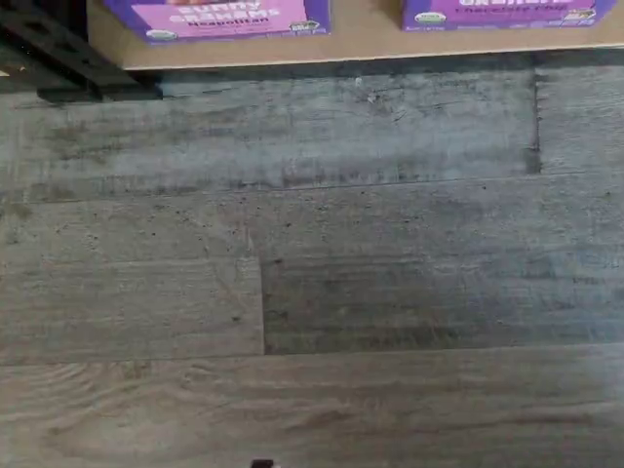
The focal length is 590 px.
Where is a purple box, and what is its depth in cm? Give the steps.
Position in the image: (163, 21)
Edge pixels: (123, 22), (330, 22)
Span in pixels = 330 - 123 = 207 px
True span ≈ 13.9 cm
Depth = focal length * true span / span in pixels = 590 * 13.9 / 207 = 39.6 cm
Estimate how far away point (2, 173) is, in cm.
52.8
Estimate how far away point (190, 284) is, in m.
0.514
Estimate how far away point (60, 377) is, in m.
0.521
